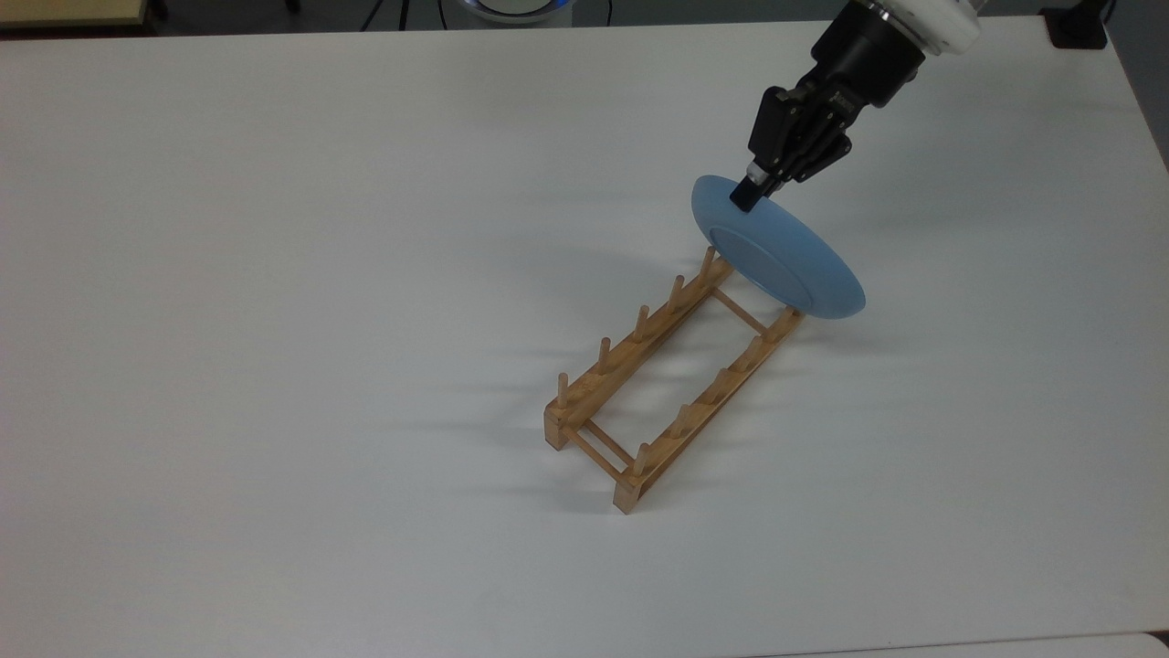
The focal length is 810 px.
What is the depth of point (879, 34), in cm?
60.6
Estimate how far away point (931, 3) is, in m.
0.548
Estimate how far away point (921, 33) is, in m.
0.611
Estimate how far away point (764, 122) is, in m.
0.641
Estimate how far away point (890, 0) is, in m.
0.594
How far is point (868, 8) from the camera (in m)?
0.622
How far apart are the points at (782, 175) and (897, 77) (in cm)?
11.5
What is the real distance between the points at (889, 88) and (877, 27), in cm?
4.7
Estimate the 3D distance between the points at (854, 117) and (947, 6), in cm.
13.8
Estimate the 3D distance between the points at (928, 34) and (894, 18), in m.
0.027
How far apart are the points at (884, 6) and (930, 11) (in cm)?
6.3
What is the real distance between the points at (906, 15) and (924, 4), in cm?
4.9
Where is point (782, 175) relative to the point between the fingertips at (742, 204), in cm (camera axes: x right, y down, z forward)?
3.1, -2.2, -1.5
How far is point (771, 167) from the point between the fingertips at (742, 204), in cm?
4.4
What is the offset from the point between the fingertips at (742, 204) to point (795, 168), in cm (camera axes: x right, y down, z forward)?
4.1, -2.7, -1.7
